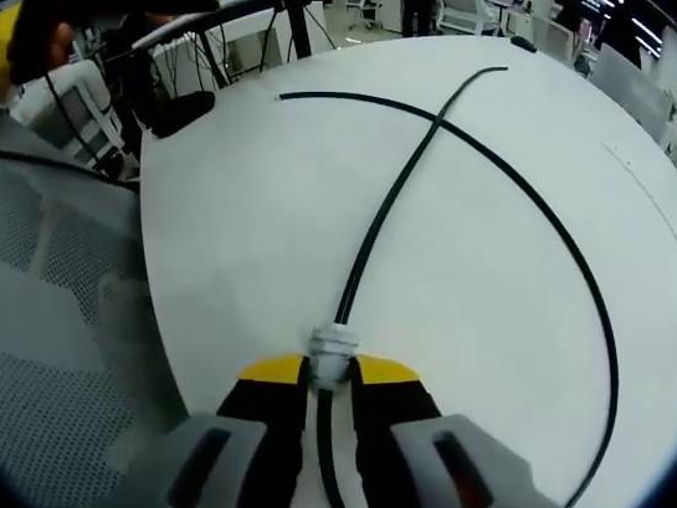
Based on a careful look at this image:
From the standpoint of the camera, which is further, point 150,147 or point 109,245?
point 150,147

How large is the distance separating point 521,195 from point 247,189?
0.22 meters

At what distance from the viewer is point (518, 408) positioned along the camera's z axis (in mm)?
100

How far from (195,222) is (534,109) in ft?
1.41

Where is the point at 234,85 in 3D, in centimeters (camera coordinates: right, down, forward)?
(-16.2, -26.1, 32.2)

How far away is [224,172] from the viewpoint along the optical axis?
0.21 meters

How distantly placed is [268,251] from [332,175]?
76 mm

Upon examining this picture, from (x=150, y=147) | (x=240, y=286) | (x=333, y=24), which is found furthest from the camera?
(x=333, y=24)

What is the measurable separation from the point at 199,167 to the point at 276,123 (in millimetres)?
90

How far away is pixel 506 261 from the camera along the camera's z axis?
0.476 ft

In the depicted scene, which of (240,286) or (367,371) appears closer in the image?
(367,371)

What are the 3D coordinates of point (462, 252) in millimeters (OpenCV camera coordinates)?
(78, 0, 151)

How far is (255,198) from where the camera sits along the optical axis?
7.39 inches

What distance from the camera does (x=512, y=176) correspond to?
7.14 inches

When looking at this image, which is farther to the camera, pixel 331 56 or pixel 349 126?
pixel 331 56

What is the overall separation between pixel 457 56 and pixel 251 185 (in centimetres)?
45.6

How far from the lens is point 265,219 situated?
0.18m

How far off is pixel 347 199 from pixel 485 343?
12.9 cm

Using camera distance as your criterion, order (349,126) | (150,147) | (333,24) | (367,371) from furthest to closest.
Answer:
(333,24) → (150,147) → (349,126) → (367,371)

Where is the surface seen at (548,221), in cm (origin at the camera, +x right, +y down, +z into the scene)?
(16.6, -2.3, 15.7)

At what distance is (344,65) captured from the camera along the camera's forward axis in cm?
31.8

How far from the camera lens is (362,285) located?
0.15 metres

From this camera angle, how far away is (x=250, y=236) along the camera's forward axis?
17.0 centimetres
